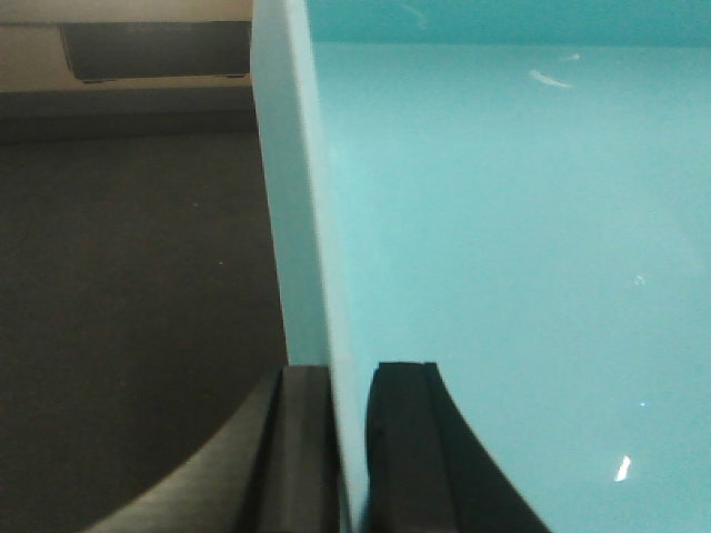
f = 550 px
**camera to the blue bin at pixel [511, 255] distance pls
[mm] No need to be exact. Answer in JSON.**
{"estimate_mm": 225}

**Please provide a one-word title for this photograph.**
Gripping

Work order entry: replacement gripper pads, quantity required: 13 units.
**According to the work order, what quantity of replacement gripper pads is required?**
The required quantity is 13 units.

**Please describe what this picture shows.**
A dark two-fingered gripper is positioned around the thin wall of a turquoise container, with a dark surface visible to the left.

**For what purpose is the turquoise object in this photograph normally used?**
It is normally used to hold or store items.

